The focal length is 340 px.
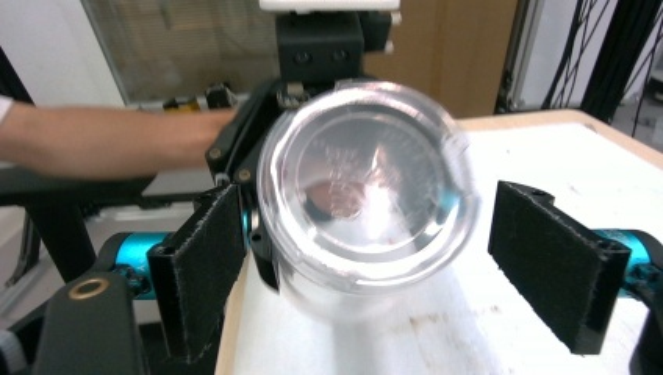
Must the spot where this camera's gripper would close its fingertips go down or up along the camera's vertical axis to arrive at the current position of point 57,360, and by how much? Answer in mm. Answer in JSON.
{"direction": "down", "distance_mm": 17}

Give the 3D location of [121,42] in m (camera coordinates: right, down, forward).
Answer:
(-1.279, -0.879, 2.055)

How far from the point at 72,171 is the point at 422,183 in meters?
0.421

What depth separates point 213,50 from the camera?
84.50 inches

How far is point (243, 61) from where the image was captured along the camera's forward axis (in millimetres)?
2215

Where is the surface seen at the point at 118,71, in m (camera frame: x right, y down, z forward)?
(-1.356, -0.739, 2.148)

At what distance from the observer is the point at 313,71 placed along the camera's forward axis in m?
0.190

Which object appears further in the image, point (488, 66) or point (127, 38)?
point (127, 38)

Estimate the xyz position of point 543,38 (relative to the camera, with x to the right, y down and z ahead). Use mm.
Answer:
(1072, -752, 1704)

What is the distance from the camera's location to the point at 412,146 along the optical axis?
0.115m

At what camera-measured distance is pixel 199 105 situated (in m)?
2.322

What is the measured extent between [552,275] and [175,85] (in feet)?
8.280

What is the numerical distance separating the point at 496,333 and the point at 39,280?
1480mm

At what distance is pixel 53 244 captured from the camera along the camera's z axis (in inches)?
18.83

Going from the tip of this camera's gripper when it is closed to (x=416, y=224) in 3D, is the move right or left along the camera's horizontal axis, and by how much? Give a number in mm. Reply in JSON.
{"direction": "right", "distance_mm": 19}

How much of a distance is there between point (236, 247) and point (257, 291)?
0.227 m

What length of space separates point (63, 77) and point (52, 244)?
7.266 ft

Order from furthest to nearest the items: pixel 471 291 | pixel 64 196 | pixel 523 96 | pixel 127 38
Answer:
pixel 127 38 > pixel 523 96 > pixel 64 196 > pixel 471 291

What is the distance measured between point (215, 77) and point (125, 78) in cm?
56.1

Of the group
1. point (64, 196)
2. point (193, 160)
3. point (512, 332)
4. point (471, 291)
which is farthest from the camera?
point (64, 196)

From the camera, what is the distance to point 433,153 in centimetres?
11.5

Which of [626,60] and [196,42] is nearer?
[626,60]

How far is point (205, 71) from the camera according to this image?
7.291 feet

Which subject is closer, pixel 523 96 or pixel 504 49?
pixel 504 49

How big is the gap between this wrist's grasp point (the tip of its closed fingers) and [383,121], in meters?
0.030

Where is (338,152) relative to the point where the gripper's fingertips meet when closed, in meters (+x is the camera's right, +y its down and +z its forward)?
(-0.006, -0.018, 0.001)

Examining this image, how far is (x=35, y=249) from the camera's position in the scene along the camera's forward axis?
49.66 inches
